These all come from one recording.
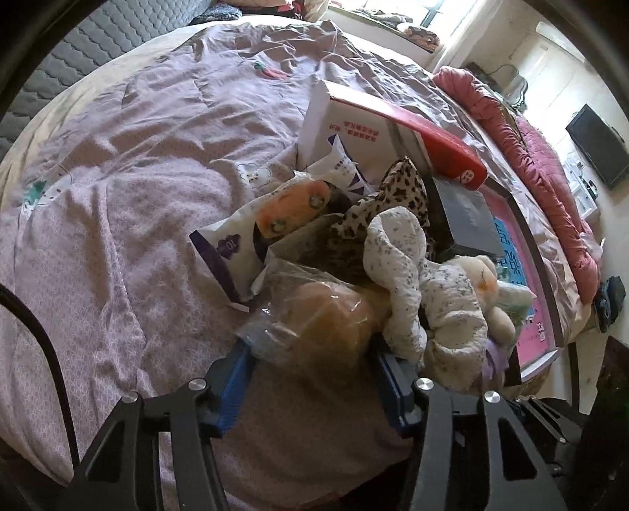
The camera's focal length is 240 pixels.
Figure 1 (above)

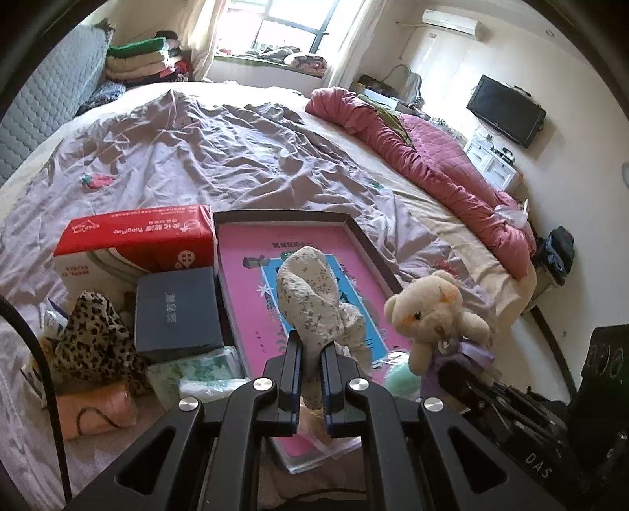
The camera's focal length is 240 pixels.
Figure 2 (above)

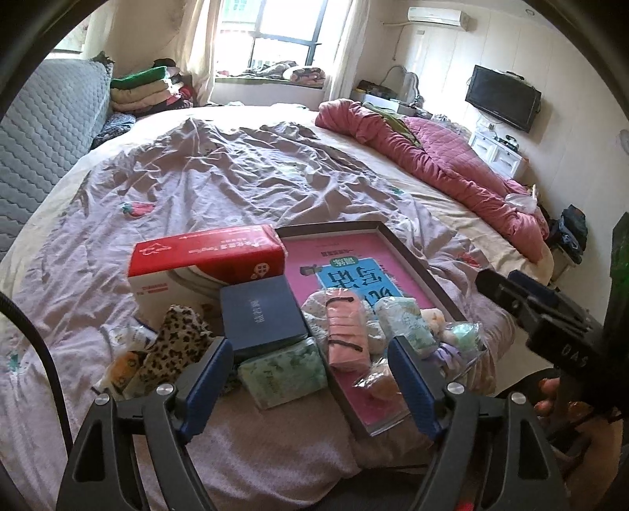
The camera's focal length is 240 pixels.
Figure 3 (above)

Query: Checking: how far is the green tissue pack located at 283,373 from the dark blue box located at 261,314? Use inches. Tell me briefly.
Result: The distance is about 2.3 inches.
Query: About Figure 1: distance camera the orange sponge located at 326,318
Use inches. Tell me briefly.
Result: Approximately 3.8 inches.
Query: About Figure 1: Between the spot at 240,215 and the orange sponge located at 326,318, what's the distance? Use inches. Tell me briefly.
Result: About 2.7 inches apart.
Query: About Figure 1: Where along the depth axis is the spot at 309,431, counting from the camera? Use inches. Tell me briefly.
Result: It's roughly 4.4 inches from the lens.
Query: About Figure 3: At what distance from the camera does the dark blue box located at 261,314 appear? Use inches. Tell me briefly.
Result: About 8.9 inches.
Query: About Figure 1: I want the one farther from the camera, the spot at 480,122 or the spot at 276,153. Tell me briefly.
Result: The spot at 480,122, it's more distant.
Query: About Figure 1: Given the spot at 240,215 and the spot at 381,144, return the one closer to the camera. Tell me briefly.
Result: The spot at 240,215 is closer.
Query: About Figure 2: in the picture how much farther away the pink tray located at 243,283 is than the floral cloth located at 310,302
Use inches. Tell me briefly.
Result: The pink tray located at 243,283 sits 6.3 inches further back.
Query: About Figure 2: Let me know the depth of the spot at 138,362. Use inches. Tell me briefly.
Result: Its depth is about 6.0 inches.
